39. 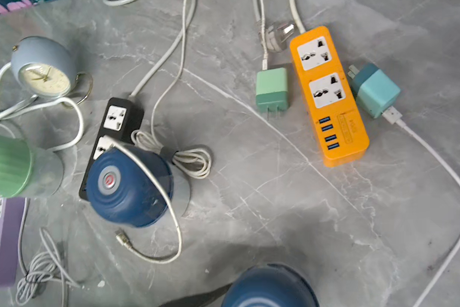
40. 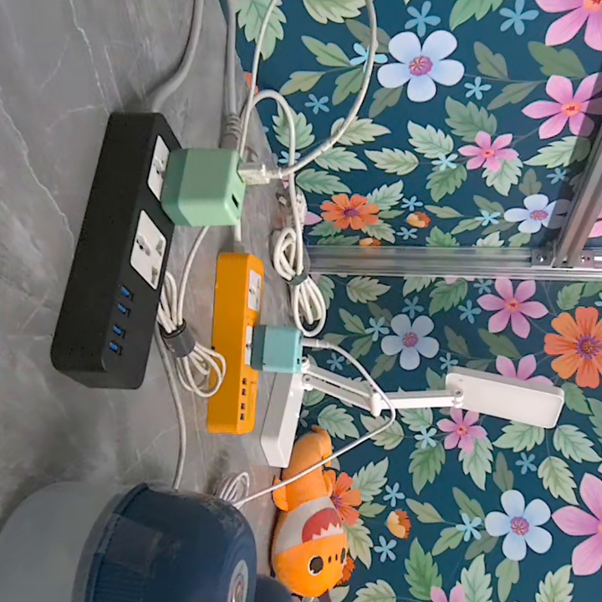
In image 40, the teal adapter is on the left.
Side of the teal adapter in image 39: right.
